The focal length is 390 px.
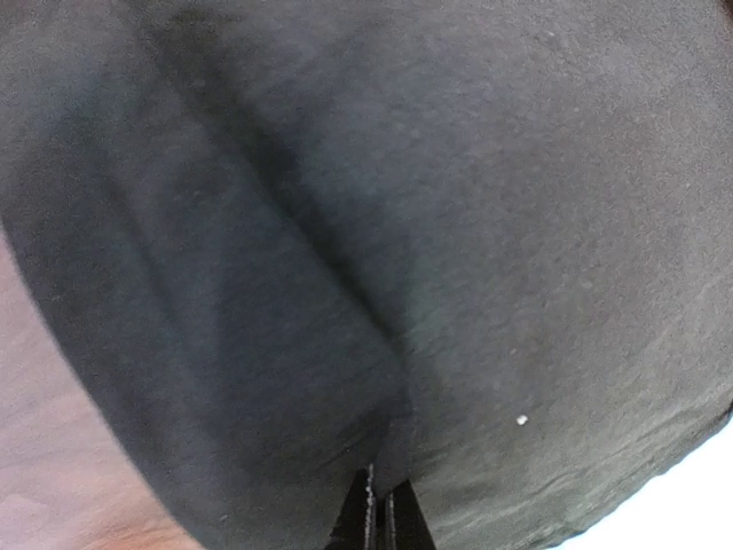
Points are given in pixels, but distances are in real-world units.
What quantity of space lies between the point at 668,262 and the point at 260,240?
4.61 inches

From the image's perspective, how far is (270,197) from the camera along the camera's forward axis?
0.265ft

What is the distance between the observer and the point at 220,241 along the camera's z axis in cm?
8.1

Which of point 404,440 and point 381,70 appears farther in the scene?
point 404,440

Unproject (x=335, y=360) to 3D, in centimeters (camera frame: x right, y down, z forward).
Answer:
(-1.0, 1.8, 9.1)

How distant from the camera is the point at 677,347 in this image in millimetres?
104

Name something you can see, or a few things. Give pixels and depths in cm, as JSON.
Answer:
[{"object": "dark cloth", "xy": [378, 253], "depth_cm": 8.7}]

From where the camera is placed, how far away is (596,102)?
8.4 cm

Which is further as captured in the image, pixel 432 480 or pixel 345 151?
pixel 432 480

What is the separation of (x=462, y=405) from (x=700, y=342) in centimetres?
9.5

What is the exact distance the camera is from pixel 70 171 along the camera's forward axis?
0.232 ft

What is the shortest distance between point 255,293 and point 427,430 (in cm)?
5.8

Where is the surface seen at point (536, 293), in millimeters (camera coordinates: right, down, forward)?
(41, 2, 94)

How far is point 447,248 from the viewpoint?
0.291 feet

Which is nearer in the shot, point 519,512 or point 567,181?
point 567,181

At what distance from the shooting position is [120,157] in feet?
0.240

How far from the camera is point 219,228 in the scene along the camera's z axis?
81 mm

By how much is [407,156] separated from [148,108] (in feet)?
0.202
